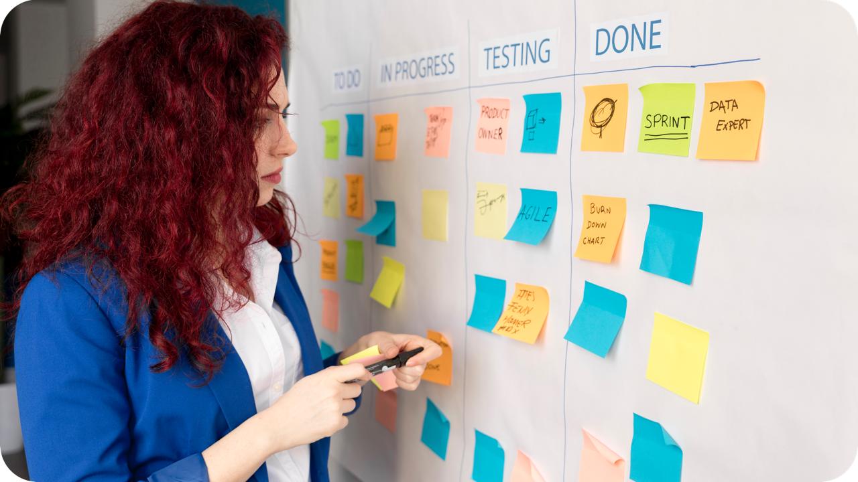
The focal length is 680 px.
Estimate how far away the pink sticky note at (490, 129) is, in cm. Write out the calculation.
Edges: (494, 98), (491, 153)
Real size ≈ 8.5 cm
Size in the image = √((494 - 491)² + (153 - 98)²) = 55 px
Depth = focal length · real size / size in the image = 680 · 8.5 / 55 = 105.1 cm
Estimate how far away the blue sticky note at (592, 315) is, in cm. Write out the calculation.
Edges: (608, 288), (585, 350)
Real size ≈ 8.4 cm
Size in the image = √((608 - 585)² + (350 - 288)²) = 66 px
Depth = focal length · real size / size in the image = 680 · 8.4 / 66 = 86.5 cm
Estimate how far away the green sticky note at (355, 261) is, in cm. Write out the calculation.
Edges: (355, 239), (354, 282)
Real size ≈ 9.2 cm
Size in the image = √((355 - 354)² + (282 - 239)²) = 43 px
Depth = focal length · real size / size in the image = 680 · 9.2 / 43 = 145.5 cm
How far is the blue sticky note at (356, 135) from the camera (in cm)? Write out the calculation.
Edges: (354, 113), (354, 156)
Real size ≈ 8.9 cm
Size in the image = 156 - 113 = 43 px
Depth = focal length · real size / size in the image = 680 · 8.9 / 43 = 140.7 cm
